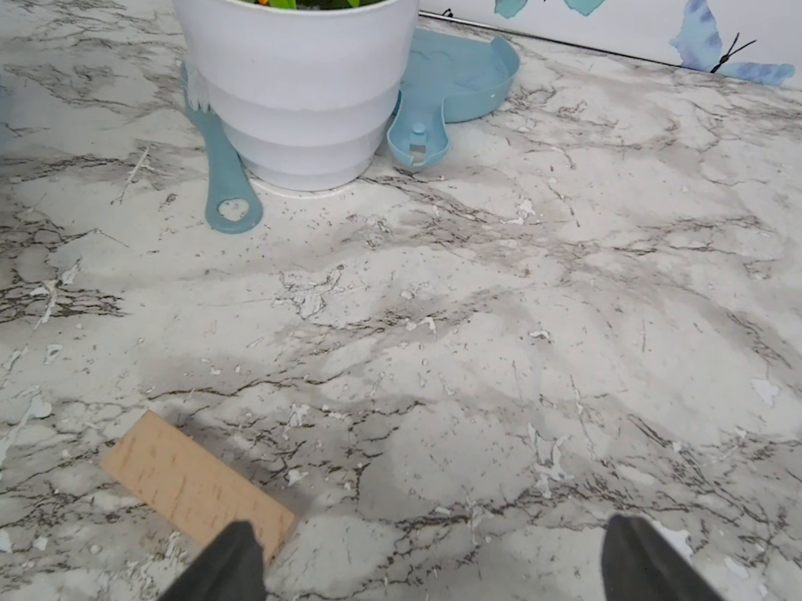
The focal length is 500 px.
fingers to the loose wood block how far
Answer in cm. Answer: 13.1
